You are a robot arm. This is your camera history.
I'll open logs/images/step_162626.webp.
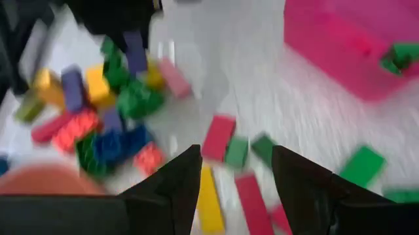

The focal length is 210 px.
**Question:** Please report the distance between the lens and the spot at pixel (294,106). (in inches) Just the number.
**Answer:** 11.6

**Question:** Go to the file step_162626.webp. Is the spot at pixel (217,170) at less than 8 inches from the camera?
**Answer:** No

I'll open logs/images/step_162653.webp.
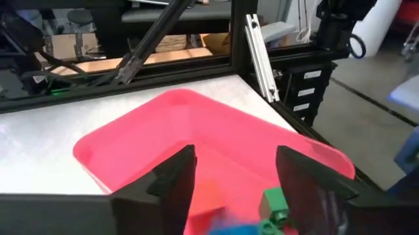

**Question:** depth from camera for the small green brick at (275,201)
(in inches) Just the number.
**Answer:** 6.5

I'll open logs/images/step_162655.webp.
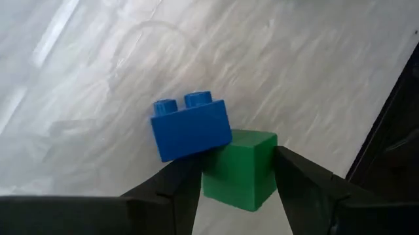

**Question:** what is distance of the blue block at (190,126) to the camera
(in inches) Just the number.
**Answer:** 3.2

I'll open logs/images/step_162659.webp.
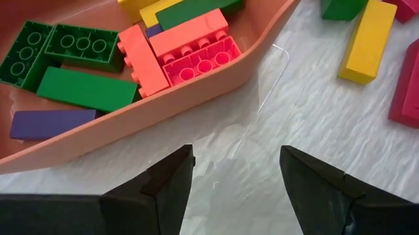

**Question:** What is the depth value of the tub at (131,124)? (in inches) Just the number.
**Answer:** 5.6

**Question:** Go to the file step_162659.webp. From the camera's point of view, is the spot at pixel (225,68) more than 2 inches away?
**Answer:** Yes

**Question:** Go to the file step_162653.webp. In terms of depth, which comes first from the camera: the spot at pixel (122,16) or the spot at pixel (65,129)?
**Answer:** spot at pixel (65,129)

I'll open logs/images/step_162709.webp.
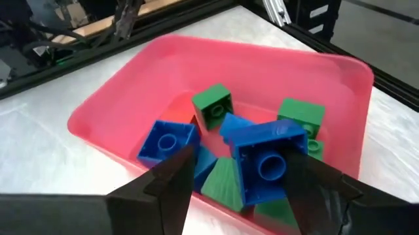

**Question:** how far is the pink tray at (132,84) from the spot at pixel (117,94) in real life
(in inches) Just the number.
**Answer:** 0.7

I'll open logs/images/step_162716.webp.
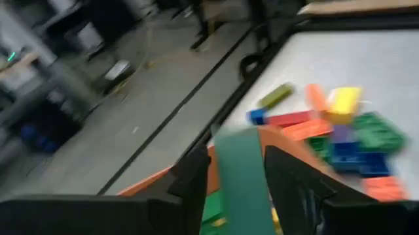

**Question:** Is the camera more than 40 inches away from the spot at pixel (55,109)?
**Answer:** Yes

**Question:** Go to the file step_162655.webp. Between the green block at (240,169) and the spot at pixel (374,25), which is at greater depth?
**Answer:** spot at pixel (374,25)

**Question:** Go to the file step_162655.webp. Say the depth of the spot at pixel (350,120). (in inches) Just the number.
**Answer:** 5.7

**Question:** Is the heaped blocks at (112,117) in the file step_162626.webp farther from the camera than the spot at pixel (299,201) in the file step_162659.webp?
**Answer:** Yes

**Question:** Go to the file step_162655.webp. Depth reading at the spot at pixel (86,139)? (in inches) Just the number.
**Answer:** 4.0

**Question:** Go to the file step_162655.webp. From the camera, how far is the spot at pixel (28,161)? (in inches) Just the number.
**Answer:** 3.8

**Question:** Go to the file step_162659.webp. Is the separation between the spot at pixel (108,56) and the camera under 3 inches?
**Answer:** No

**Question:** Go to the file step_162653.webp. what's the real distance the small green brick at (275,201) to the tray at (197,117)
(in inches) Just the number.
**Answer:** 5.0

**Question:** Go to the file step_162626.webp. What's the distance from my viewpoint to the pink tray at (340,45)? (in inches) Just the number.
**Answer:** 10.1

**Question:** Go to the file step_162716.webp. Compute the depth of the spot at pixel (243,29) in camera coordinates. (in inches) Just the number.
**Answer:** 104.7

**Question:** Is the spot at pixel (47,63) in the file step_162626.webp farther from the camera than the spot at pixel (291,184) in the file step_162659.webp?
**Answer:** Yes

